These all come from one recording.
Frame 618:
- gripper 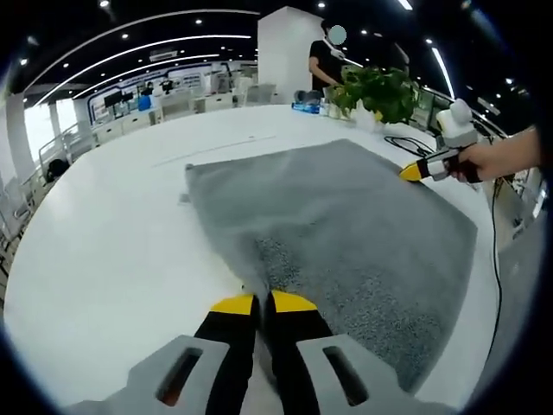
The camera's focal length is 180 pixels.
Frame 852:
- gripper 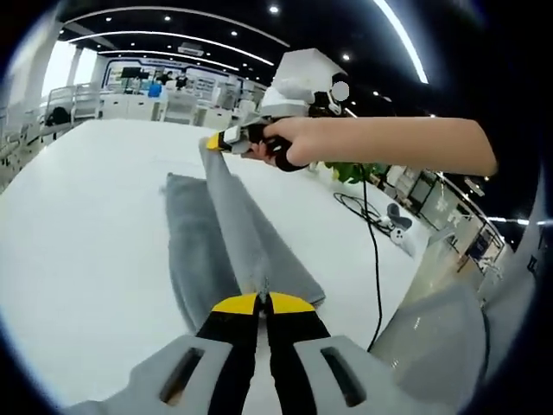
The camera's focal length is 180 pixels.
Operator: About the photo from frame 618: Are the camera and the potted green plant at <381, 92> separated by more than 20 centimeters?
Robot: Yes.
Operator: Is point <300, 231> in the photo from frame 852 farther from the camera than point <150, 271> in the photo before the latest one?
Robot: Yes.
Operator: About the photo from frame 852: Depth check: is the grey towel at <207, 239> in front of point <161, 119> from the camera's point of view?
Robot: Yes.
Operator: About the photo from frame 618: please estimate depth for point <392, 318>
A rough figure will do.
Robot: 10 centimeters.
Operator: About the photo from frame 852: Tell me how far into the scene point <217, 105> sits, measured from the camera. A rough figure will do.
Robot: 265 centimeters.
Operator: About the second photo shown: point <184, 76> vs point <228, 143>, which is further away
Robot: Point <184, 76>.
